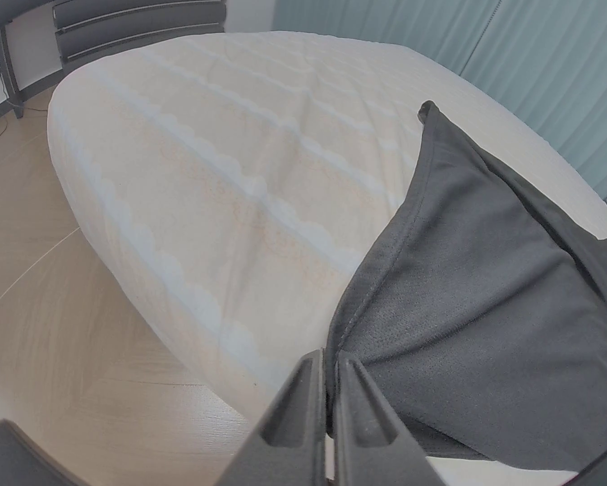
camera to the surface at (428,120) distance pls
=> 25.4 cm
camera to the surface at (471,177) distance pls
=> 20.2 cm
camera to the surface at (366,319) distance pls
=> 11.2 cm
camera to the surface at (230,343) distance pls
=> 11.1 cm
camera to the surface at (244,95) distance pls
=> 22.5 cm
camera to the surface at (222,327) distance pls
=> 11.4 cm
